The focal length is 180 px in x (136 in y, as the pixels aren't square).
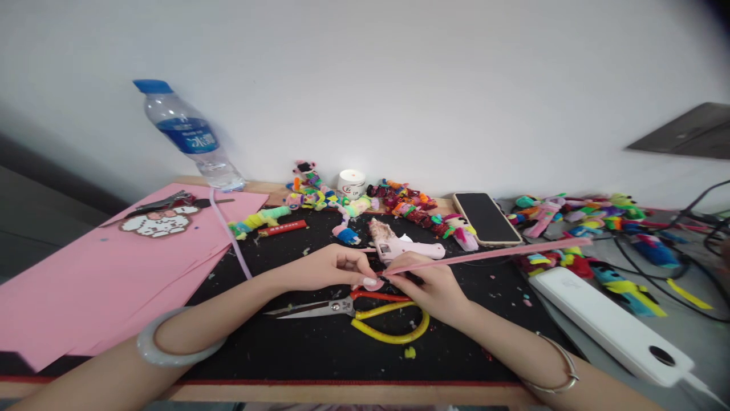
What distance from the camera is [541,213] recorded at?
1.162 ft

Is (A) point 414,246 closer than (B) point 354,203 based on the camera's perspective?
Yes

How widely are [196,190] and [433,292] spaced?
0.47 meters

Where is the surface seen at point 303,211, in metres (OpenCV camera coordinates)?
(-0.122, 0.015, 0.354)

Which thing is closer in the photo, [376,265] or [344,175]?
[376,265]

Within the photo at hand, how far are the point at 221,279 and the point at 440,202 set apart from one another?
0.45m

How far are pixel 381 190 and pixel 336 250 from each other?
0.18 metres

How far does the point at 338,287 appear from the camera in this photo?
0.26 meters

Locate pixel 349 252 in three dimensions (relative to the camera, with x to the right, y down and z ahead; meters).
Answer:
(-0.021, 0.081, 0.233)

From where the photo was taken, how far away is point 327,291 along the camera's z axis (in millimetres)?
252

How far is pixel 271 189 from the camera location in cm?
40.1

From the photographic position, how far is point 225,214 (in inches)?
13.00

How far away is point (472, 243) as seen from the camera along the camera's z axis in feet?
1.03

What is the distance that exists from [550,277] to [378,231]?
11.00 inches

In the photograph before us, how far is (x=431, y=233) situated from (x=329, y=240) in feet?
0.64

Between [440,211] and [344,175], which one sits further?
[440,211]

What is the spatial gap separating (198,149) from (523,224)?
632 millimetres

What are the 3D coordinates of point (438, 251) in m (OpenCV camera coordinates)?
(0.120, 0.100, 0.293)

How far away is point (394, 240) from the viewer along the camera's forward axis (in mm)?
296

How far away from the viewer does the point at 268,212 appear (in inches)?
12.17

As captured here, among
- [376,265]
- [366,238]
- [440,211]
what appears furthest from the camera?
[440,211]

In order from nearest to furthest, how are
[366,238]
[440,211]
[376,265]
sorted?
[376,265]
[366,238]
[440,211]

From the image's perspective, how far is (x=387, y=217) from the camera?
14.57 inches
